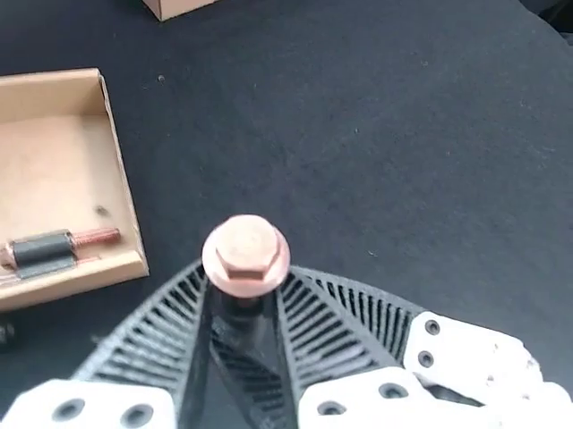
Tell me by how much the surface at column 559, row 79 is farther from the camera than the surface at column 106, row 22. No need to be exact. Don't use digits. One hundred thirty-two millimetres.
Please identify which of the surface at column 305, row 284 and the surface at column 98, row 375 is nearest the camera. The surface at column 98, row 375.
Relative to the camera, is the surface at column 242, row 210 nearer than the surface at column 321, row 77? Yes.
Please tell me the depth of the surface at column 457, row 248 as seen from the camera. No need to be exact. Don't use digits. Three hundred fifty-five millimetres.
